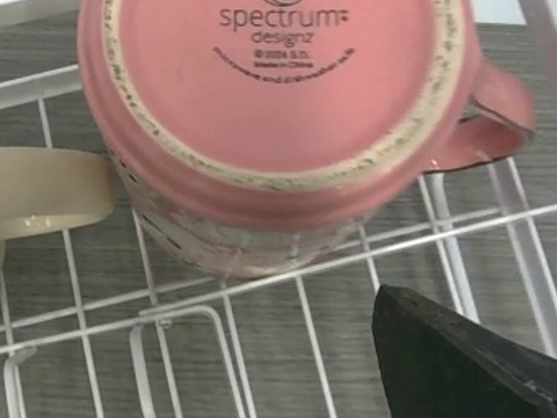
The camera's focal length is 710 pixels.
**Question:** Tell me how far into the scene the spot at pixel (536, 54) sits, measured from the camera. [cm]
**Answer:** The spot at pixel (536, 54) sits about 33.1 cm away.

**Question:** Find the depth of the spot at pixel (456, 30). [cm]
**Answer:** I'd say 15.1 cm.

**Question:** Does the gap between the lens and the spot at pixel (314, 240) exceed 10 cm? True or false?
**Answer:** True

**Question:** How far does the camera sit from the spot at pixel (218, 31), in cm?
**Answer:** That's 14.9 cm.

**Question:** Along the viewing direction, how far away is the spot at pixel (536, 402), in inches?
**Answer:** Estimated at 3.4 in.

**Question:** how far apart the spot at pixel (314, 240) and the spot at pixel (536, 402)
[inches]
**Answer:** The distance is about 3.3 in.

